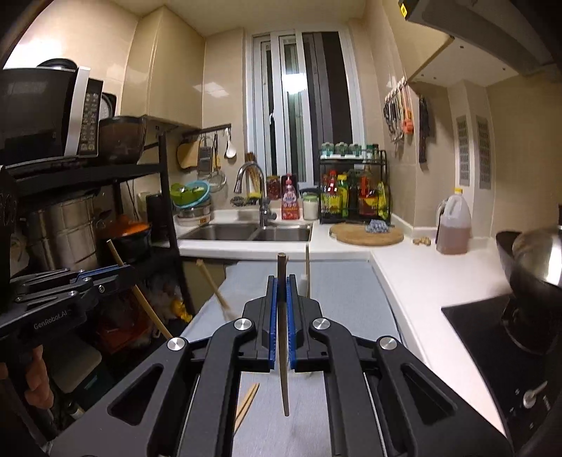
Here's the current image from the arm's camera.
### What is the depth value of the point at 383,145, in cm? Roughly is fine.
It's roughly 113 cm from the lens.

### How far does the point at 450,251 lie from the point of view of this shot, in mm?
Depth: 618 mm.

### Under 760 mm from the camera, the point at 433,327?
Yep.

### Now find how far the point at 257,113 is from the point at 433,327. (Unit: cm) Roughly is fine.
Best guess: 150 cm.

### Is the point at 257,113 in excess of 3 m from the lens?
Nope.

